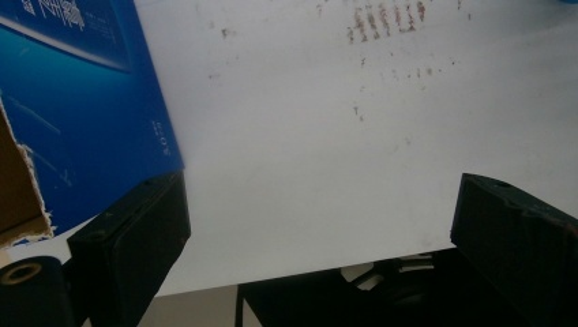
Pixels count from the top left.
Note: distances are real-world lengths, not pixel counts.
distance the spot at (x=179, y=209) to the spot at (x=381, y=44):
25.1 cm
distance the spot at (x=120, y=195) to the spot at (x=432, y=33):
29.2 cm
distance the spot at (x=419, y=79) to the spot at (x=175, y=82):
23.4 cm
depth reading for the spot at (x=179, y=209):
9.2 cm
